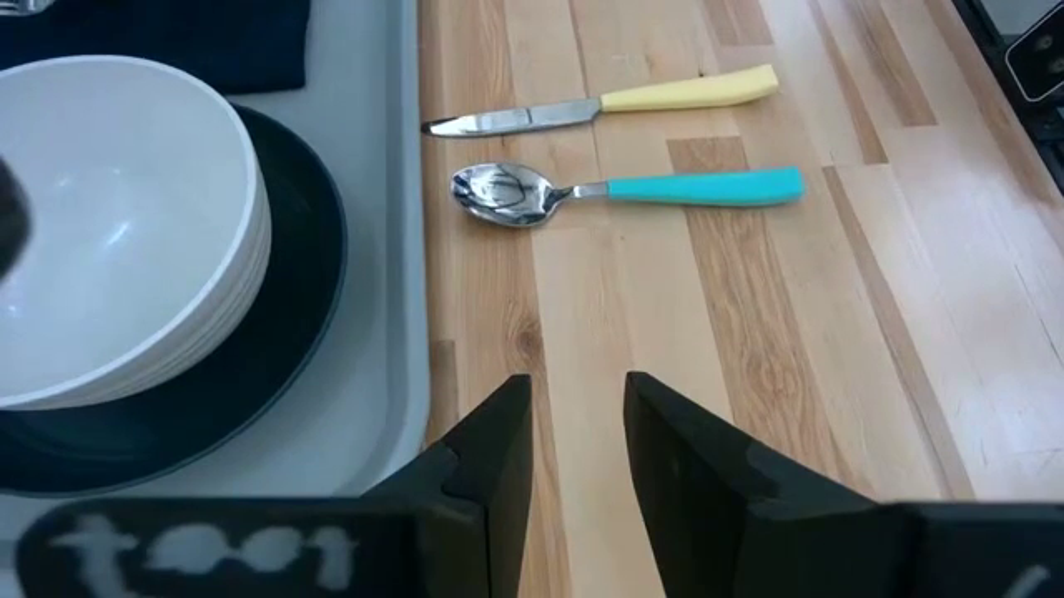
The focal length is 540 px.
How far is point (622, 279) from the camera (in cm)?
28.7
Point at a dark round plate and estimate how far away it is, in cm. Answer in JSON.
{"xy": [102, 447], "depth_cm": 22.2}
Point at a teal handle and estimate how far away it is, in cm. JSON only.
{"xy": [758, 188], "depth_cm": 30.1}
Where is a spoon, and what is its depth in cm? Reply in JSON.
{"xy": [504, 191], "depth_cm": 28.9}
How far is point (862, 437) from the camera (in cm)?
26.0
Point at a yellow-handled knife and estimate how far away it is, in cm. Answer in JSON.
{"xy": [722, 90], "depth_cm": 32.9}
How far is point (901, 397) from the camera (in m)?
0.268
